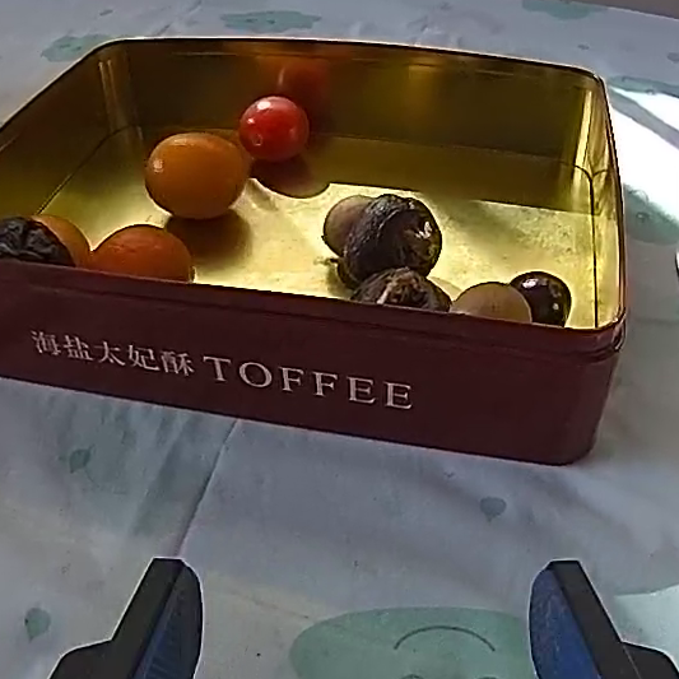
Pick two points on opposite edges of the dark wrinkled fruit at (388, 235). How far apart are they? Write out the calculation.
Real size: about 3.3 cm
Endpoints: (344, 244), (438, 227)
Size in pixels = sqrt((438 - 344)^2 + (244 - 227)^2) = 96 px
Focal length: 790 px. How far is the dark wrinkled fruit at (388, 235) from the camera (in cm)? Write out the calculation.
Distance = focal length * real size / size in pixels = 790 * 3.3 / 96 = 27.2 cm
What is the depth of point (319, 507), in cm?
21.6
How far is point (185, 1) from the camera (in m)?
0.51
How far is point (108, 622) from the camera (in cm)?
18.9
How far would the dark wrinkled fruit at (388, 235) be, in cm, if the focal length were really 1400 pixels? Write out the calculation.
Distance = focal length * real size / size in pixels = 1400 * 3.3 / 96 = 48.1 cm
